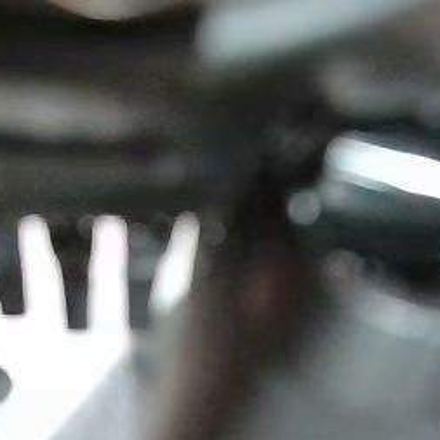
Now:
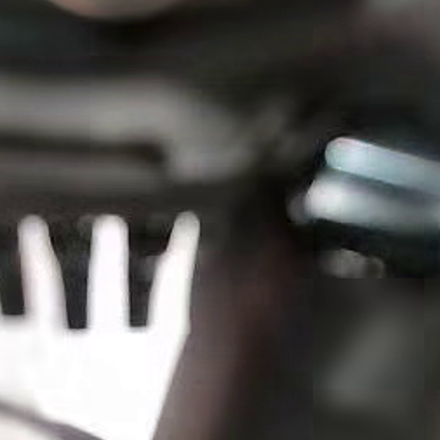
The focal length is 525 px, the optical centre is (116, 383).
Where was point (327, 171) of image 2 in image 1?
on the gripper
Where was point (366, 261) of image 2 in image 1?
on the gripper
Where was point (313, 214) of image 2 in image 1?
on the gripper
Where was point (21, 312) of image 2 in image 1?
on the gripper
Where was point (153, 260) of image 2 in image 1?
on the gripper
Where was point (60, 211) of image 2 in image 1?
on the gripper
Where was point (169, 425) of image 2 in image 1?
on the gripper
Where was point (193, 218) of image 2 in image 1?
on the gripper
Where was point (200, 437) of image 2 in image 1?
on the gripper
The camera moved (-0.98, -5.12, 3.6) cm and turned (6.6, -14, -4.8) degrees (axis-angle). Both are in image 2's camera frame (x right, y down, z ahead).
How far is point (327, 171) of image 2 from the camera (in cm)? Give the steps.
Match in image 1: it moves with the camera, so can't triangulate
Estimated depth ~ 5.2 cm
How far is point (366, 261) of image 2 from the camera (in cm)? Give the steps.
Match in image 1: it moves with the camera, so can't triangulate
Estimated depth ~ 4.7 cm
